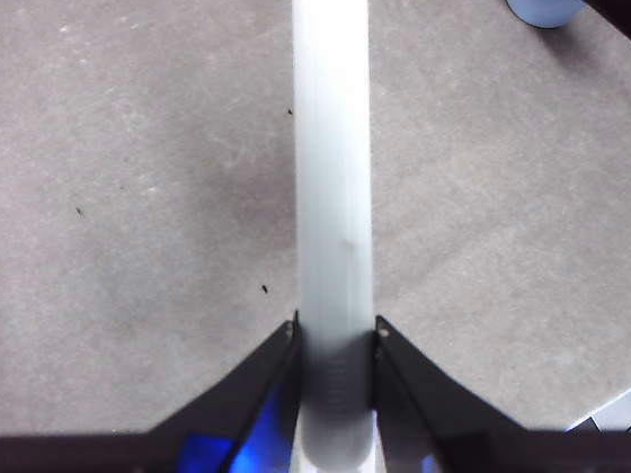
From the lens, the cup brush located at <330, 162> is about 11 cm away.
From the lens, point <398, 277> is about 31 cm away.
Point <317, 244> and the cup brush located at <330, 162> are 2 cm apart.
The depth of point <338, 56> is 11 cm.
